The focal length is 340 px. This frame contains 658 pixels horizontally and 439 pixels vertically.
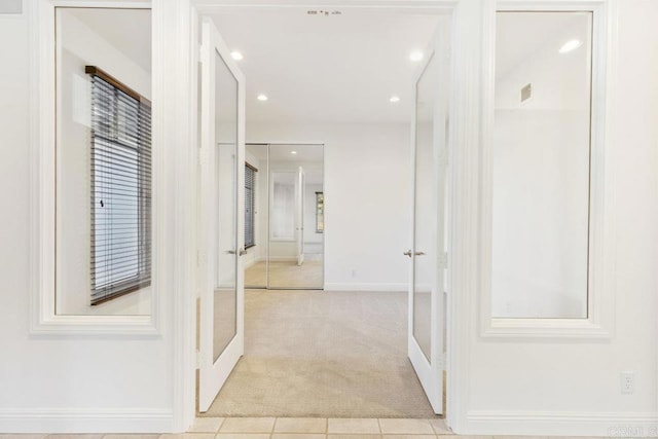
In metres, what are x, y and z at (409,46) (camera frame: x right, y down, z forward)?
(0.71, -1.51, 2.95)

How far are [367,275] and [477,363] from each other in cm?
356

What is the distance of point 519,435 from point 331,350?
5.09 ft

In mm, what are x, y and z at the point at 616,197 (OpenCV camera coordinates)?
(1554, -117, 1822)

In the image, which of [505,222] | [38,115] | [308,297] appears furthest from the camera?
[308,297]

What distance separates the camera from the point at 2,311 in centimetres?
183

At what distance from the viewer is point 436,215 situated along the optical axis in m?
2.08

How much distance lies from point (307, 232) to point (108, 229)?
12.8 feet

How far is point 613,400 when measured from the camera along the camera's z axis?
1846 mm

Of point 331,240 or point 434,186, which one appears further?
point 331,240

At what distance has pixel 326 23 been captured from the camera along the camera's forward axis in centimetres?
259

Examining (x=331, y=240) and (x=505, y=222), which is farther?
(x=331, y=240)

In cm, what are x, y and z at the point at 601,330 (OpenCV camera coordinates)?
(148, 60, 182)

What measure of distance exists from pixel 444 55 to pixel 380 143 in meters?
3.42

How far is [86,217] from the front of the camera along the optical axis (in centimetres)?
211

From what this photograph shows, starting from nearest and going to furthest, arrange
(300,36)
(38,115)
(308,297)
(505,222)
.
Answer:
(38,115)
(505,222)
(300,36)
(308,297)

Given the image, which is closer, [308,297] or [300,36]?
[300,36]

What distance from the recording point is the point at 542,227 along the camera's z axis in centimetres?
232

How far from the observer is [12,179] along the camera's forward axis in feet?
5.97

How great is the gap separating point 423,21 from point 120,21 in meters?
2.05

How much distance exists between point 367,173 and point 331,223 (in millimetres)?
991

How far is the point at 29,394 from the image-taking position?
184 cm

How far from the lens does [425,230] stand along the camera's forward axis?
2.42 meters
